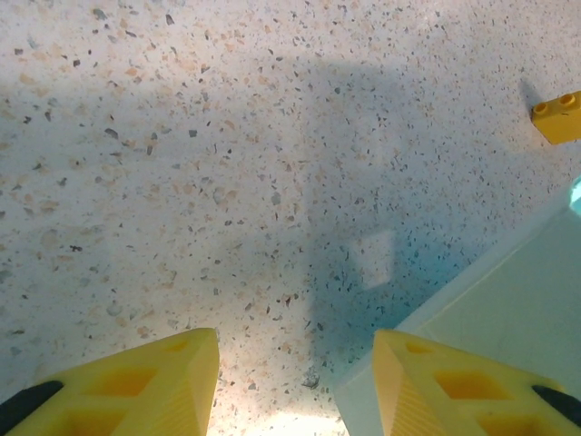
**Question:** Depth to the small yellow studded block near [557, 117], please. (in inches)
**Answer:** roughly 10.3 inches

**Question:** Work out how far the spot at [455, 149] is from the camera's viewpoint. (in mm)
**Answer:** roughly 211 millimeters

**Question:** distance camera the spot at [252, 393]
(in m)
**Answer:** roughly 0.124 meters

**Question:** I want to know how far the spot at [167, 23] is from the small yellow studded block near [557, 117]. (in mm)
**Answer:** roughly 280 millimeters

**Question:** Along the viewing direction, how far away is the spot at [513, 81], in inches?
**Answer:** roughly 10.4 inches

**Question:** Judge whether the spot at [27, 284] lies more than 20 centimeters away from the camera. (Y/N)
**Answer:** N

